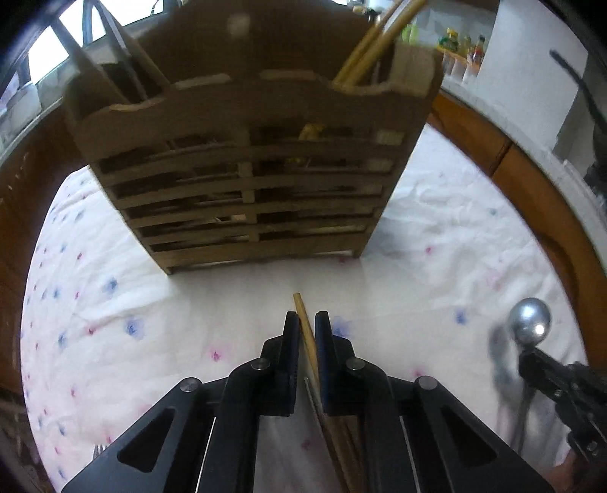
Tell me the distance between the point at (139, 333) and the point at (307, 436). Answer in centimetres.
9.7 cm
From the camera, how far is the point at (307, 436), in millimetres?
81 mm
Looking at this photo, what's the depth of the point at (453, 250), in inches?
5.6 in
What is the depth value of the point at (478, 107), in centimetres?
27.2 cm
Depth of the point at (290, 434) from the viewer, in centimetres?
8.1 cm
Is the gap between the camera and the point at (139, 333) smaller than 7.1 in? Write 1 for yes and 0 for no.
1
